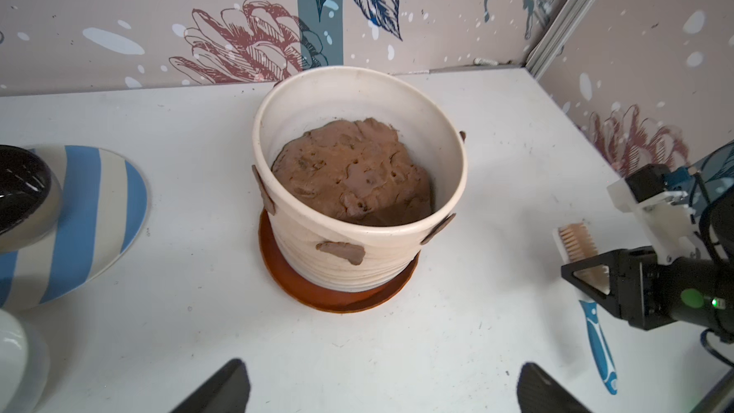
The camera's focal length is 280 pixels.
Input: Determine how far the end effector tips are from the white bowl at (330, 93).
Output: 0.297m
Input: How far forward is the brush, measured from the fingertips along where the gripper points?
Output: 0.254m
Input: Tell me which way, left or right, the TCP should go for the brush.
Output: right
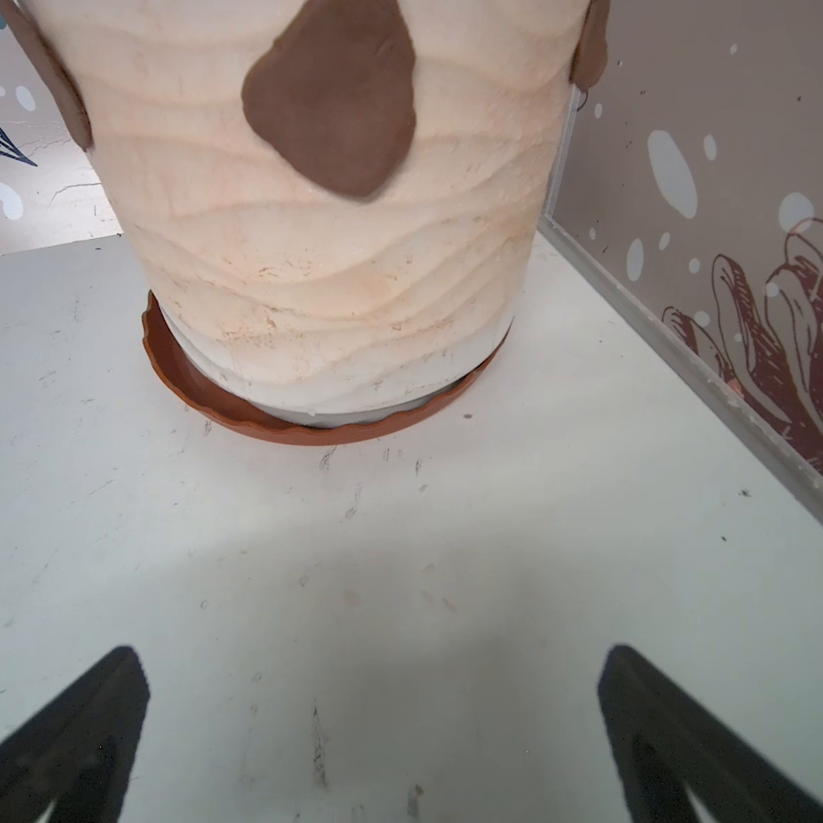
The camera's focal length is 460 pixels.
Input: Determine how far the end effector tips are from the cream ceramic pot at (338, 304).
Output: 0.107m
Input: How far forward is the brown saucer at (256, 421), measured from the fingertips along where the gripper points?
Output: 0.138m
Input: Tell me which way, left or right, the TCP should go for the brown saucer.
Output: left
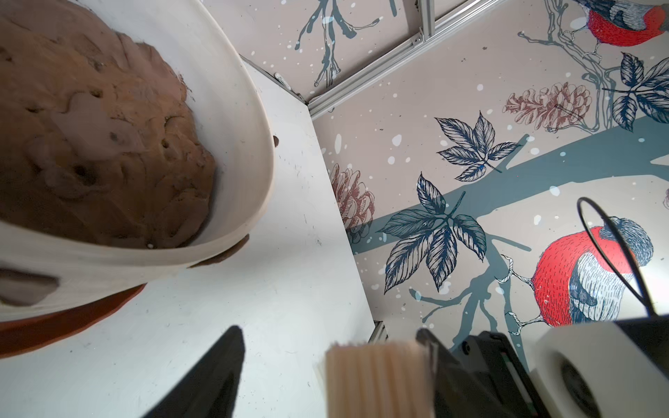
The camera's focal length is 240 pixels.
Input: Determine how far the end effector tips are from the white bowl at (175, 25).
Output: 0.242m
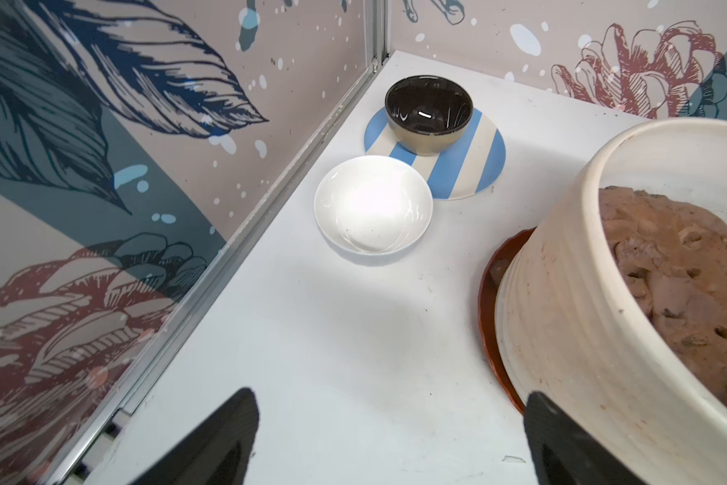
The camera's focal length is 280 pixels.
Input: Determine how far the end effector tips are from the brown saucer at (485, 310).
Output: 0.203m
